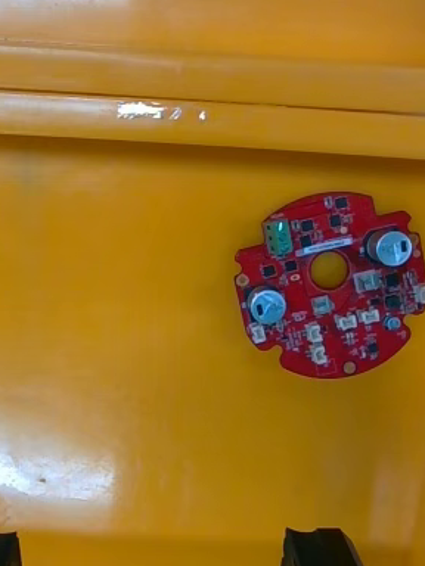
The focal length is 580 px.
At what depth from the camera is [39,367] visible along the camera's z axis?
0.978 ft

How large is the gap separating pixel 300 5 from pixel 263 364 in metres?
0.173

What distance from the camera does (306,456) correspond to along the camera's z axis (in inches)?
12.86

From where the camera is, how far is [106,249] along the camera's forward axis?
282 millimetres

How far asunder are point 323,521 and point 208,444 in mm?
85

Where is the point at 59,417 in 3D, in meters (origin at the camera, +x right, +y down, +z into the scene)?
(-0.083, 0.073, 0.308)

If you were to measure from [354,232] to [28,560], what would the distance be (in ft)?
0.866

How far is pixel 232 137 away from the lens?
0.688 feet

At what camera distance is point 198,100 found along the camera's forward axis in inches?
8.03

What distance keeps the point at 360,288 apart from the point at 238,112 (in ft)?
0.397

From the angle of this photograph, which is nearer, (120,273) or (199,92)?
(199,92)

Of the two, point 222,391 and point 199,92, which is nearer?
point 199,92

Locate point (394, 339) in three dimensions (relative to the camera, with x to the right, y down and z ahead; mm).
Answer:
(89, 28, 294)

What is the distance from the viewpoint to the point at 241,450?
322mm

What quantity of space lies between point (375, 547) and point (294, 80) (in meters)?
0.278

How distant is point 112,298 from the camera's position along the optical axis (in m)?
0.289

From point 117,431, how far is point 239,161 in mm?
157

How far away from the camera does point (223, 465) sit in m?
0.324

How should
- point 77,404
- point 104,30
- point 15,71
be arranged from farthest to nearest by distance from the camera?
point 77,404, point 104,30, point 15,71

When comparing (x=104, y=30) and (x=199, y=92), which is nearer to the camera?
(x=199, y=92)

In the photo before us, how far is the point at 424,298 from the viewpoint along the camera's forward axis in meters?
0.291

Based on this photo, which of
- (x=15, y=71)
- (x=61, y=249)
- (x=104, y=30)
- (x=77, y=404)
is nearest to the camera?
(x=15, y=71)

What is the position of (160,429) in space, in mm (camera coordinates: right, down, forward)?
(-29, 80, 314)
